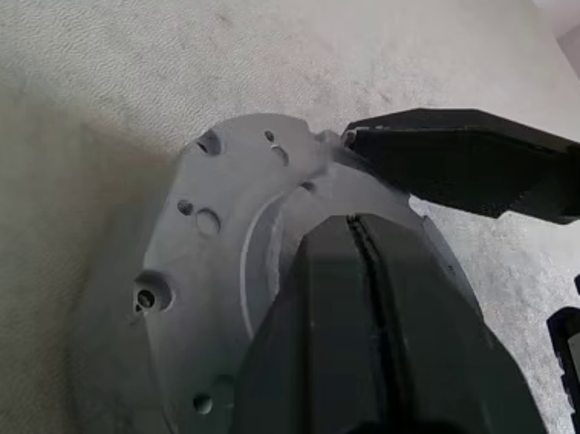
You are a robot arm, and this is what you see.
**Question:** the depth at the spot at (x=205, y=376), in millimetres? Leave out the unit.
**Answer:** 89

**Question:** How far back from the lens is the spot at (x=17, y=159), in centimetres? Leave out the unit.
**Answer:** 11.3

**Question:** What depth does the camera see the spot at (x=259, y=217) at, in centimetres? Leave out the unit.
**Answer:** 10.8

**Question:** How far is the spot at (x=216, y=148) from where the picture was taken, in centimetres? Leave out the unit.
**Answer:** 11.6

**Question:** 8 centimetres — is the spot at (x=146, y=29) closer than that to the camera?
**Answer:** no

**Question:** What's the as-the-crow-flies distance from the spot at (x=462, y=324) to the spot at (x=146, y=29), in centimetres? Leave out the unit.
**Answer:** 12.0

